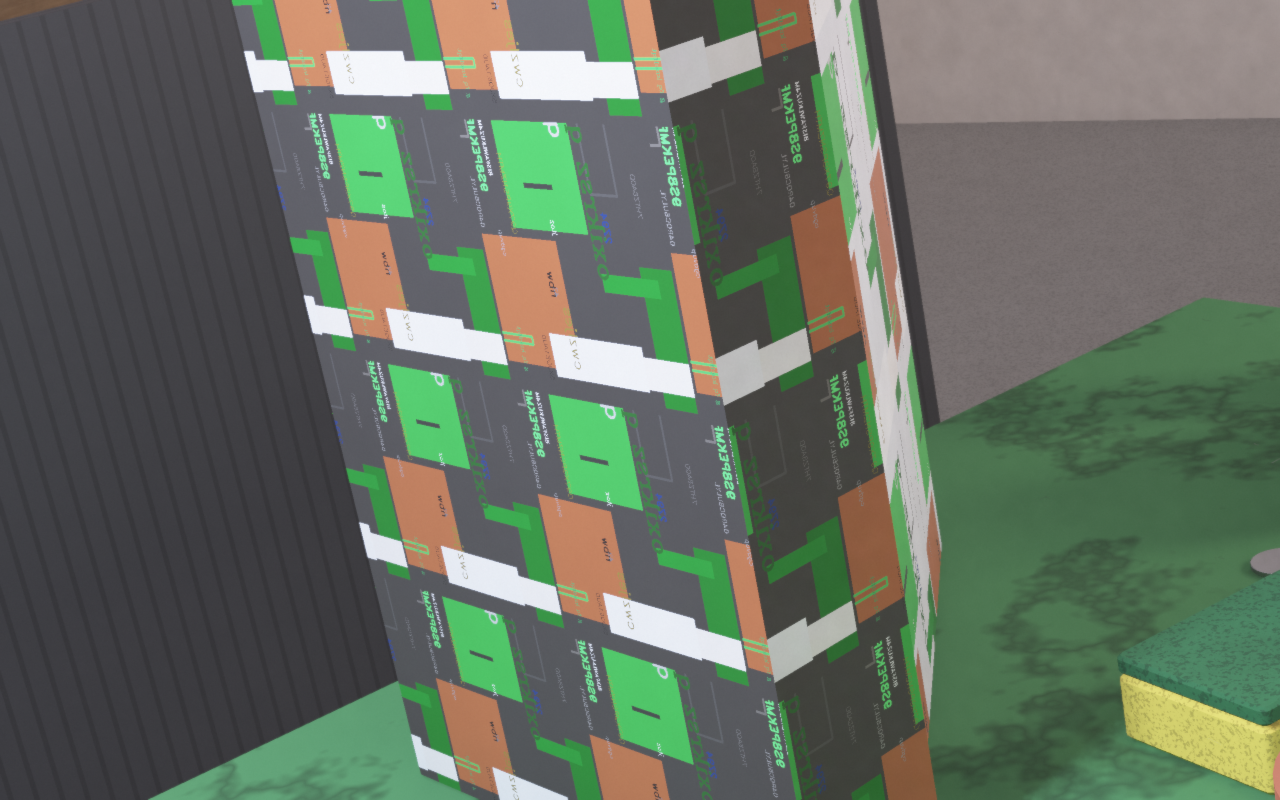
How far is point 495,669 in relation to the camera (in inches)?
25.84

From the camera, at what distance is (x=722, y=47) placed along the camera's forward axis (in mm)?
515

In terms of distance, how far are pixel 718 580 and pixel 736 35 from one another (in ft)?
0.458

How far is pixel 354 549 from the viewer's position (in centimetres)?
101.9

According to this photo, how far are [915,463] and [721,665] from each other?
0.659 feet

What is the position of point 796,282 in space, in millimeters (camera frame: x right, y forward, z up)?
(39, 542, 29)

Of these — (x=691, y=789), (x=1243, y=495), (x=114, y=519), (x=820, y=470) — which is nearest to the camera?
(x=820, y=470)

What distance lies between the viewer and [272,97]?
63.8cm

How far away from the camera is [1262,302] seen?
3.338m

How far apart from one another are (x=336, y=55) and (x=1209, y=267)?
312.5cm

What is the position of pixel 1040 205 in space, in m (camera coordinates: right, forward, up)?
(0.764, 4.114, 0.371)

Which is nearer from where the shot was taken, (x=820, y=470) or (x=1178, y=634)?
(x=820, y=470)

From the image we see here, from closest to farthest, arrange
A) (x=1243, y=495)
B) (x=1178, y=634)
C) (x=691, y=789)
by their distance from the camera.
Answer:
(x=691, y=789), (x=1178, y=634), (x=1243, y=495)

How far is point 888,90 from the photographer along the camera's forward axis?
3.873 feet

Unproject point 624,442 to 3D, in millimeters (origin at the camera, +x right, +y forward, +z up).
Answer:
(-4, 566, -11)

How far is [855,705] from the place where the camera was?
57.5 centimetres

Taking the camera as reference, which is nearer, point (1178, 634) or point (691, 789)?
point (691, 789)

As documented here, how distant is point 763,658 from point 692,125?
0.457 feet

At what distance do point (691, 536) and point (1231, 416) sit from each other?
401mm

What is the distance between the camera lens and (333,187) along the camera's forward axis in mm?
630

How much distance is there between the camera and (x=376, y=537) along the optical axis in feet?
2.241

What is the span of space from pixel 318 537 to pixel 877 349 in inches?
16.26

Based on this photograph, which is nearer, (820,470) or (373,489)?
(820,470)
